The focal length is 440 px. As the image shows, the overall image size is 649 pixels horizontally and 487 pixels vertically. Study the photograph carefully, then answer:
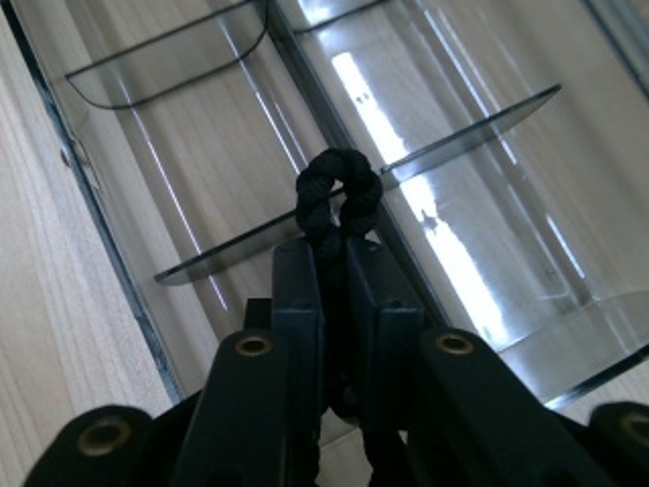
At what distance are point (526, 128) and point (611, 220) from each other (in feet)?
0.133

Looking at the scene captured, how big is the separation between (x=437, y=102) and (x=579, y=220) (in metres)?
0.060

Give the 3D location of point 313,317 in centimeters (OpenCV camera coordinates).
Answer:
(-0.2, 1.3, 7.6)

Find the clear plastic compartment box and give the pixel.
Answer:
(491, 183)

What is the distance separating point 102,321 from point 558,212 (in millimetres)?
149

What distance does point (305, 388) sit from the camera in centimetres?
7.8

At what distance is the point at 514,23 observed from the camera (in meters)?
0.159

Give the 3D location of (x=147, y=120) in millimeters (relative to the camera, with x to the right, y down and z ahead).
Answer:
(-57, -40, 138)

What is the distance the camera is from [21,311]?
0.412ft

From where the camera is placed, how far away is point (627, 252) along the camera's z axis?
15.0 centimetres

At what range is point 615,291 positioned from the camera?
147 millimetres

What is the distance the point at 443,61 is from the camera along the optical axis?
0.505ft

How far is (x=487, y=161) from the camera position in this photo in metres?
0.150

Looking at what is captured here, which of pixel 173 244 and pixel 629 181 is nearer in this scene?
pixel 173 244

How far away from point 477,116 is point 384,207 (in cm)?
4.6

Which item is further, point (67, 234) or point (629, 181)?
point (629, 181)

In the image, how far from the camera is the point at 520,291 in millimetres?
144

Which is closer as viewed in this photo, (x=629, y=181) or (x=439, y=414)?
(x=439, y=414)
